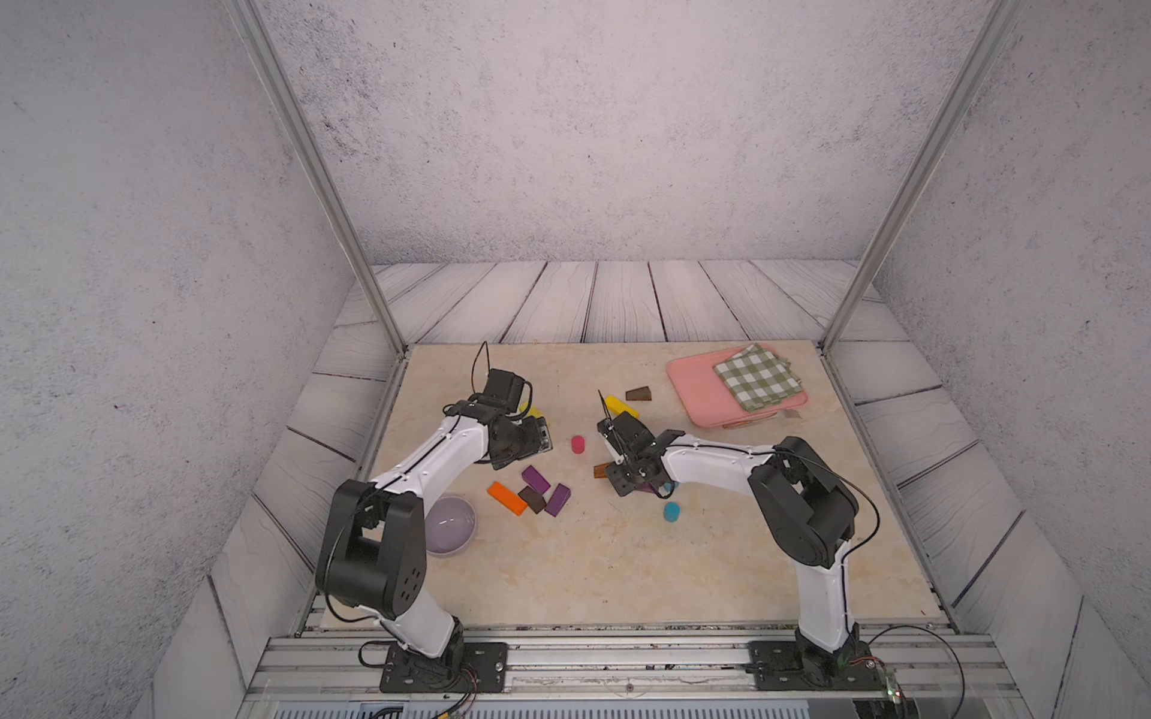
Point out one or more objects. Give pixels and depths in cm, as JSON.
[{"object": "purple rectangular block", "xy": [560, 498], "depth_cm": 93.6}, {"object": "purple triangular block", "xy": [533, 478], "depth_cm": 97.3}, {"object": "orange rectangular block", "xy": [497, 490], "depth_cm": 96.0}, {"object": "pink plastic tray", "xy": [731, 387], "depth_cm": 112.5}, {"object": "aluminium front rail", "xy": [935, 668], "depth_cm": 75.5}, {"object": "dark brown triangular block", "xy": [643, 394], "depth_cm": 112.3}]
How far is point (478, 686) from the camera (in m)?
0.73
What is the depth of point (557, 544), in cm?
88.9
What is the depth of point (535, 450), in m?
0.82
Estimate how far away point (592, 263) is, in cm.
108.5
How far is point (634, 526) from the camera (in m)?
0.91
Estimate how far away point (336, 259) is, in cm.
99.0
